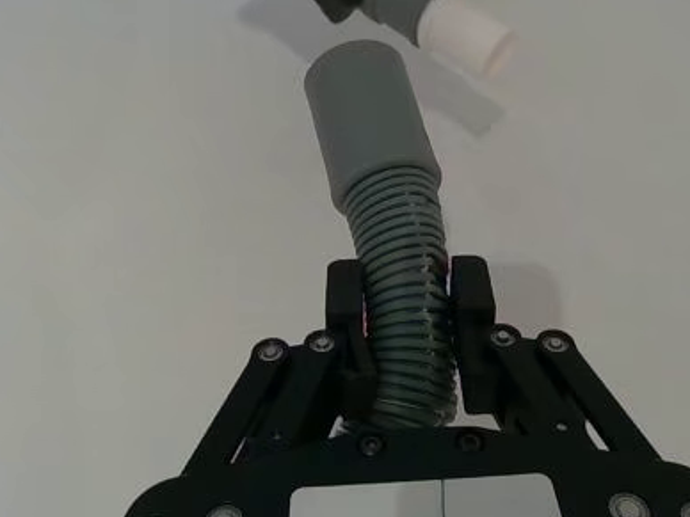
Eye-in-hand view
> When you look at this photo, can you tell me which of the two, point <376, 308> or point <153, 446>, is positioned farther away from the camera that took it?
Point <153, 446>
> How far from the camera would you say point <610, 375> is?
24.1 centimetres
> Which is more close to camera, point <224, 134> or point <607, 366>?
Point <607, 366>
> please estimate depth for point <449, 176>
29.0 centimetres
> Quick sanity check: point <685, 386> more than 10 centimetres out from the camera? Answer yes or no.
Yes
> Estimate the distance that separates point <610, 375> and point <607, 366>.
0.3 centimetres
